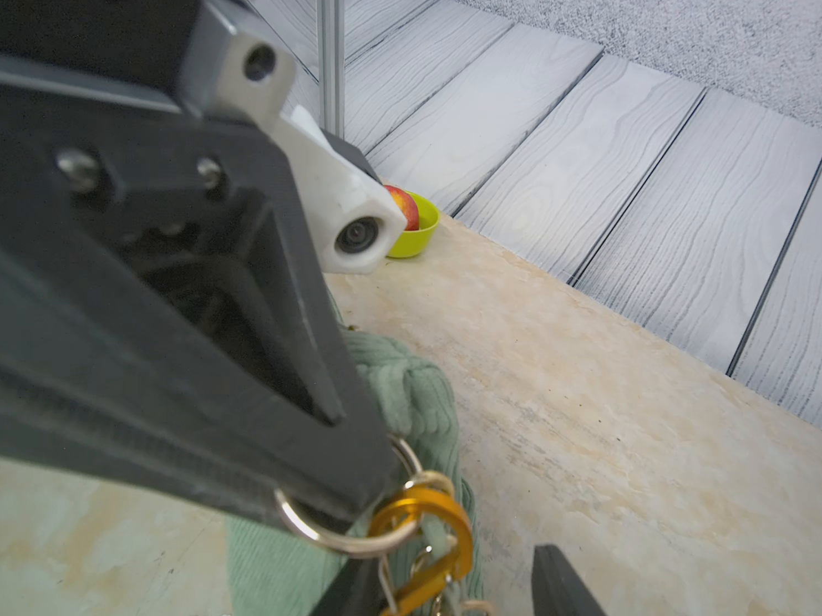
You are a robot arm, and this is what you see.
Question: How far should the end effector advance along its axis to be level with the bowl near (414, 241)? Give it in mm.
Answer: Around 376 millimetres to go.

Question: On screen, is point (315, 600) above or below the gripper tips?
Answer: In the photo, point (315, 600) is below the gripper tips.

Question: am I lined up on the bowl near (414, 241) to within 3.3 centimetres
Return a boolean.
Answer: false

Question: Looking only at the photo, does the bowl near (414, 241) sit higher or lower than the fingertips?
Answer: In the photo, the bowl near (414, 241) appears higher than the fingertips.

